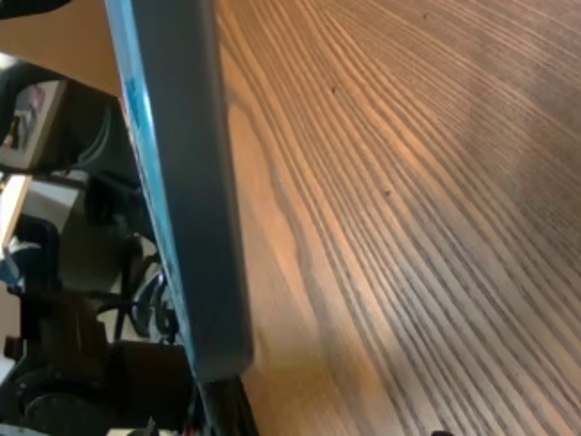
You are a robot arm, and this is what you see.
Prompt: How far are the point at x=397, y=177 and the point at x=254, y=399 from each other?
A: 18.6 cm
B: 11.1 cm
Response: A

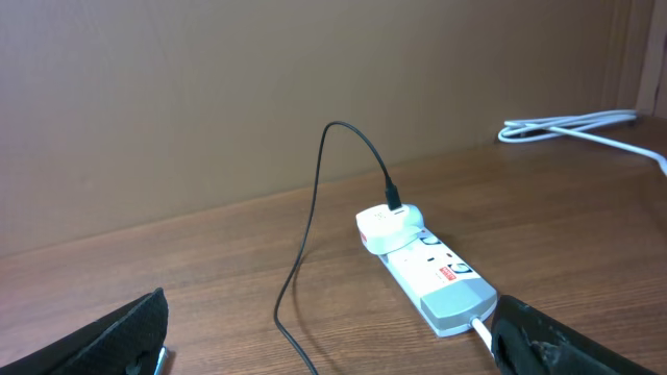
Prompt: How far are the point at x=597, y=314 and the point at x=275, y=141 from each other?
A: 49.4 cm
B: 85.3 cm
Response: A

